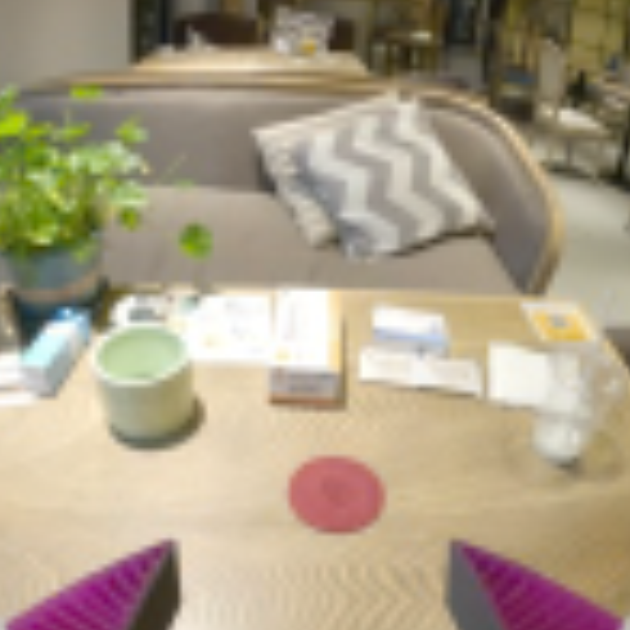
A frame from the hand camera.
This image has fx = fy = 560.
> I need to know if the flat red disc at (337, 491) is closer than 0.9 m to the camera. (yes/no)
yes
> Range to the smooth pale wooden table at (241, 588)? Roughly is fine.
About 0.42 m from the camera.
> Quick one: the spot at pixel (446, 408) or the spot at pixel (54, 530), which is farther out from the camera?
The spot at pixel (446, 408) is more distant.
> Next, the distance between the smooth pale wooden table at (241, 588) and the leafy plant at (35, 189). Roughly is fine.
I'd say 0.48 m.
